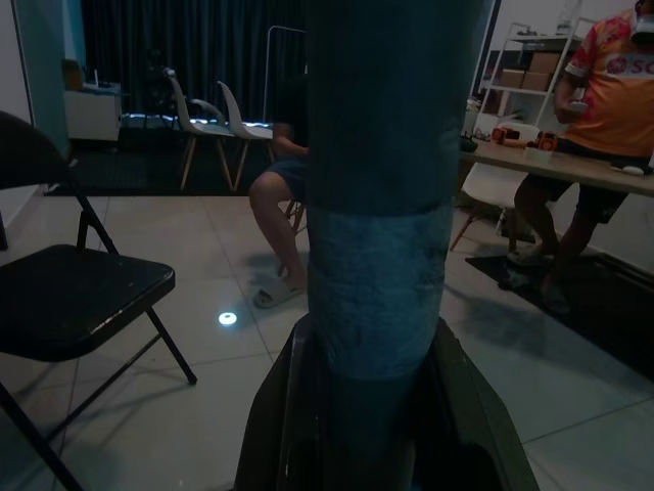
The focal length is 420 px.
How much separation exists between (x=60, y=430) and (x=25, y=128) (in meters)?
0.66

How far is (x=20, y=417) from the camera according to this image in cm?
77.6

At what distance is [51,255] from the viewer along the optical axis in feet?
3.17

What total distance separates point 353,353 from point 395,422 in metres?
0.02

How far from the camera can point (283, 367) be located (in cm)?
7.5

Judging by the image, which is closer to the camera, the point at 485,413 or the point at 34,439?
the point at 485,413

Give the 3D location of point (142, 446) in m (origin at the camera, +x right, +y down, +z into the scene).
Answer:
(-0.422, 0.463, 0.952)

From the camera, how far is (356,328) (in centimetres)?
7.7

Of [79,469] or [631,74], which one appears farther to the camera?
[631,74]

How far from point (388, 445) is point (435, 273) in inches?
1.33

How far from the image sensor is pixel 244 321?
56.79 inches

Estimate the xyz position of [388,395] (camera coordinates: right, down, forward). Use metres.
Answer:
(0.011, 0.027, 0.074)

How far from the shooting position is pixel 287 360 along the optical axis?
0.246 feet

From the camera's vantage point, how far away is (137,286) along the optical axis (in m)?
0.90

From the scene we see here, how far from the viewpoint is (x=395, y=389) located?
0.243 ft

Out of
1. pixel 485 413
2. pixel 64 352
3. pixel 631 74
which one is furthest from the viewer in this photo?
pixel 631 74

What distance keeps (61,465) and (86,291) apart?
0.33m

